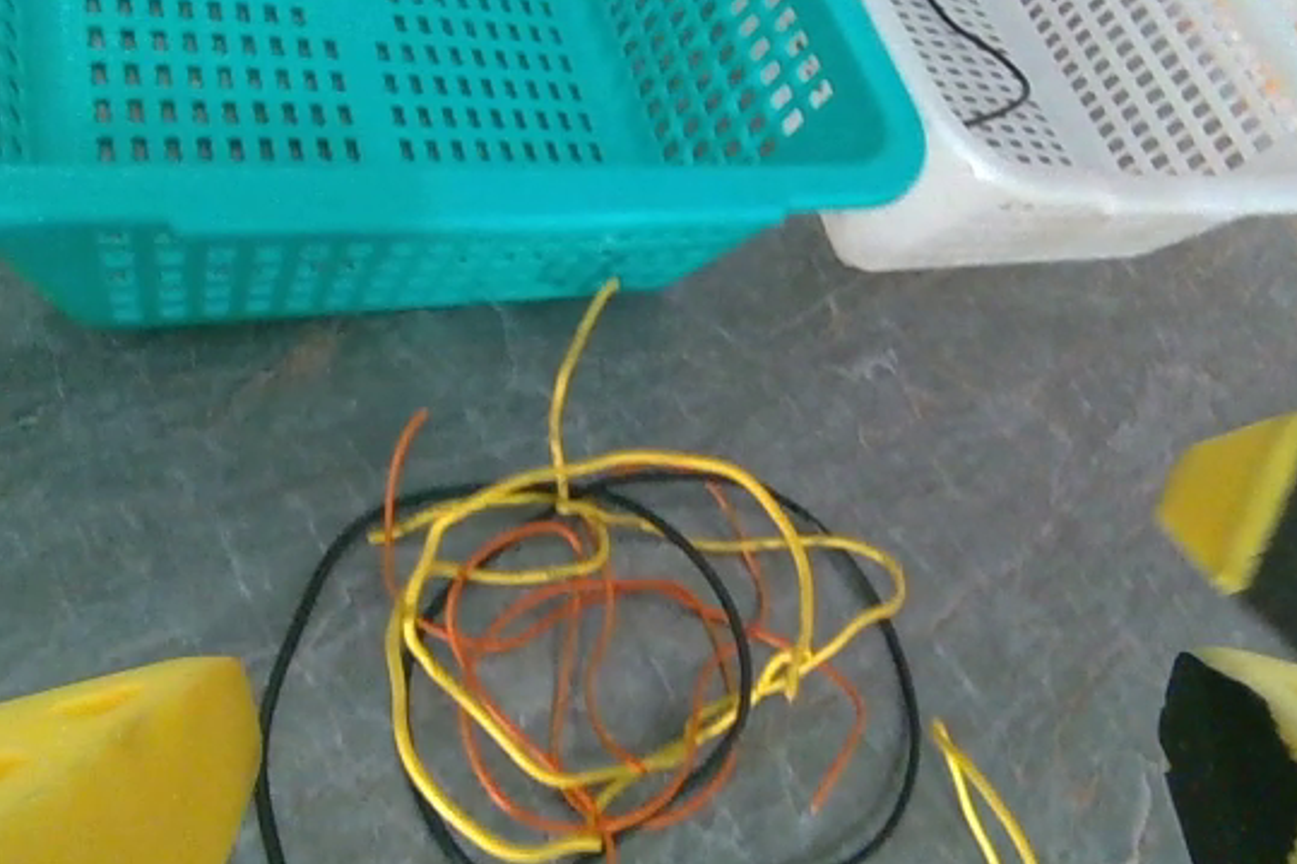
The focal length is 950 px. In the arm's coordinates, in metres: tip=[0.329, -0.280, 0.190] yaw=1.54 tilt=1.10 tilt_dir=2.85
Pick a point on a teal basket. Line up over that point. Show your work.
Teal basket: pixel (299, 42)
Going straight down, the gripper lands at: (391, 860)
Gap right in the image ~ -0.077 m
Gap up in the image ~ 0.253 m
Image right, in the arm's axes = (cos(yaw), sin(yaw)) = (cos(1.54), sin(1.54)) = (0.031, 1.000)
Image up, in the arm's axes = (-sin(yaw), cos(yaw)) = (-1.000, 0.031)
Move = gap right * image right + gap up * image up = -0.077 * (0.031, 1.000) + 0.253 * (-1.000, 0.031) = (-0.255, -0.069) m
Target = tip + move = (0.329, -0.280) + (-0.255, -0.069) = (0.074, -0.349) m
Distance to move = sqrt((-0.255)**2 + (-0.069)**2) = 0.264 m
Lined up before moving (within 0.02 m)? 0.264 >= 0.02, so no
